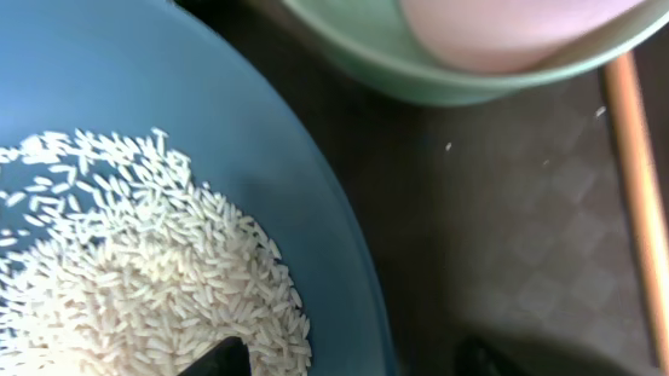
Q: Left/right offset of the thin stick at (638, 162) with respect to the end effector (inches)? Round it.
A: 4 inches right.
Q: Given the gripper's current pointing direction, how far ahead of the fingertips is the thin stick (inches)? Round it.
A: That'd be 2 inches.
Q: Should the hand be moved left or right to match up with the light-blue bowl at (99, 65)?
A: Left, I think.
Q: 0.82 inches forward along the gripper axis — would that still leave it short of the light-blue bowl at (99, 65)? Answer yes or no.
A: Yes
